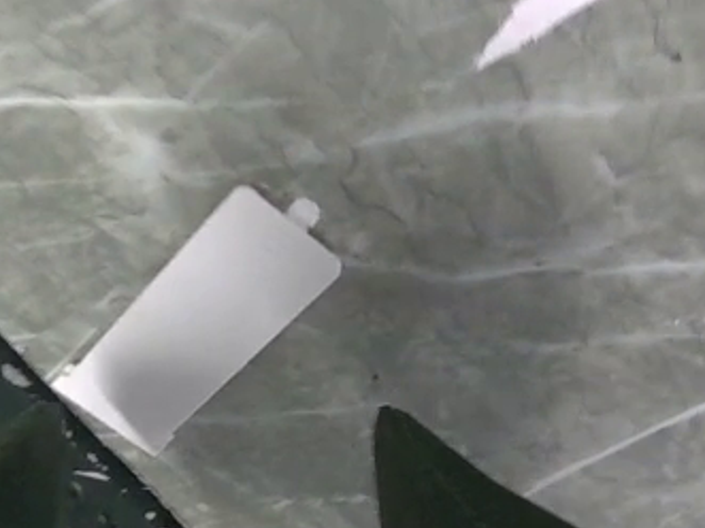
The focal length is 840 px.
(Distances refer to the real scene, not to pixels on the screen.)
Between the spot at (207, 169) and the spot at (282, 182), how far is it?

0.013 m.

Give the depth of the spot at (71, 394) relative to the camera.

0.168 m.

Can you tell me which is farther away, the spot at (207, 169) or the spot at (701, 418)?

The spot at (701, 418).

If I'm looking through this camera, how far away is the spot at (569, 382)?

0.162 m.

